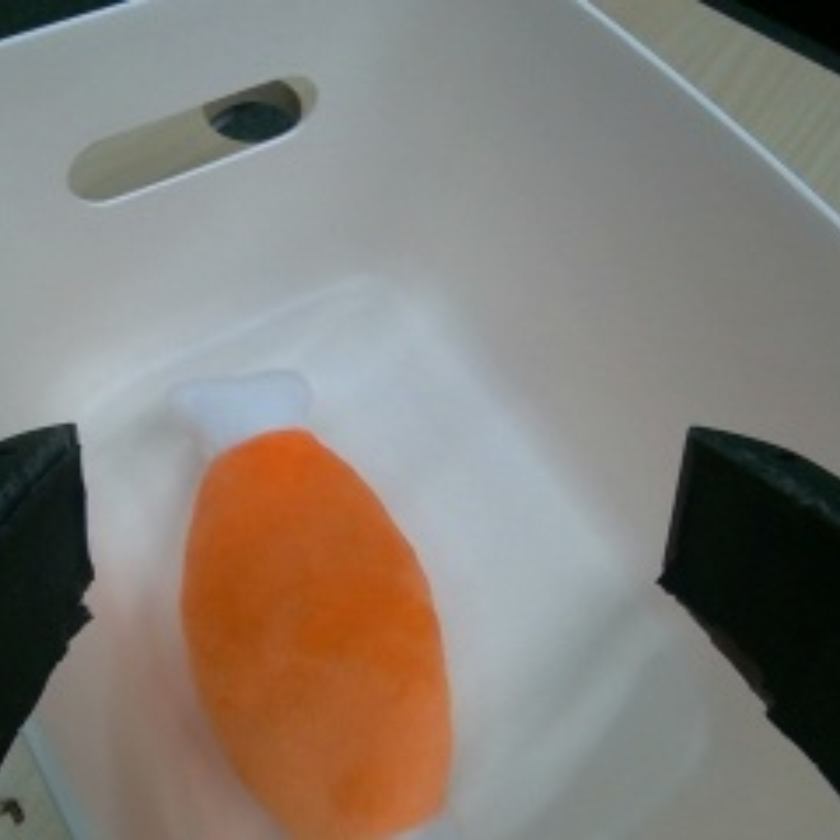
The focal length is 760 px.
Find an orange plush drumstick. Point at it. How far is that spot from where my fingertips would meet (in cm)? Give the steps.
Where the fingertips would meet: pixel (376, 470), depth ≈ 11.4 cm
Orange plush drumstick: pixel (309, 607), depth ≈ 21.7 cm
Ahead = object depth - fingertip depth = 21.7 - 11.4 = 10.3 cm
Right of the fingertips ≈ -1.0 cm
Down from the fingertips ≈ 4.6 cm
Distance = √(ahead² + right² + down²) = √(10.3² + (-1.0)² + 4.6²) = 11.3 cm
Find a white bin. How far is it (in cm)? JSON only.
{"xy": [551, 281], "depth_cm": 26.5}
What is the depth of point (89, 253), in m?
0.249
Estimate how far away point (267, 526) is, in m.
0.228
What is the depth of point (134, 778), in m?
0.244
